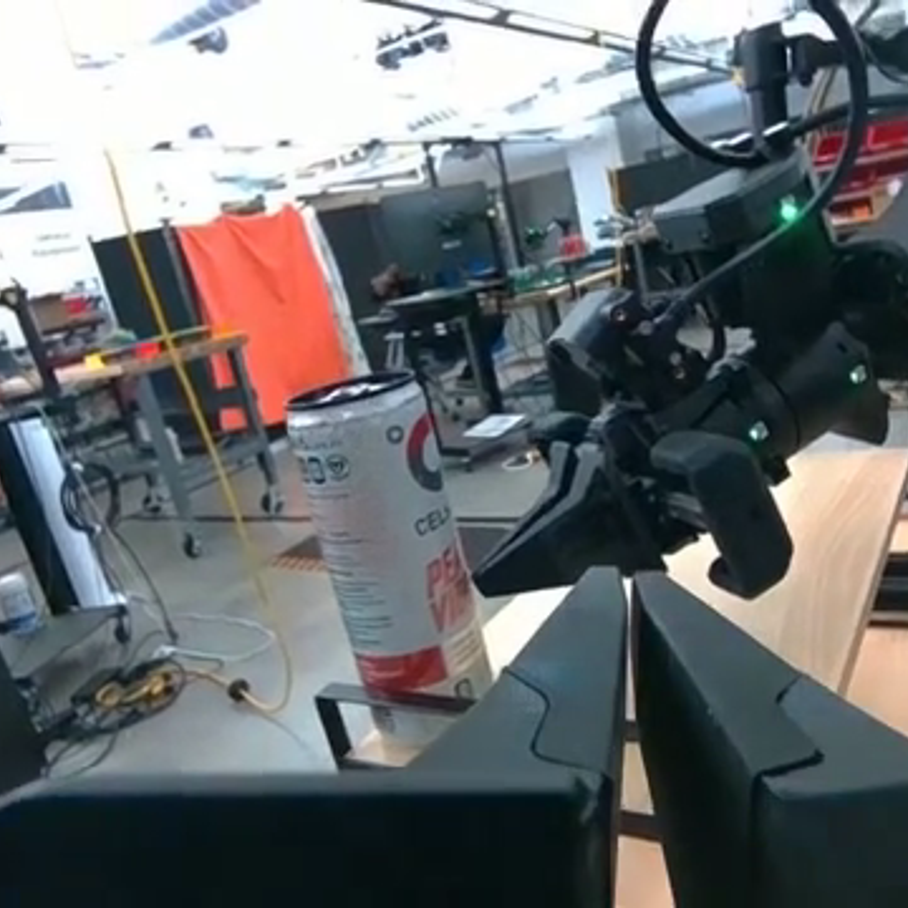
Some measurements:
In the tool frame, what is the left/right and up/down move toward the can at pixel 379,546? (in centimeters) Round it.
left by 8; down by 9
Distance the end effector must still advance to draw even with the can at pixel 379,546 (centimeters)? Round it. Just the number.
20
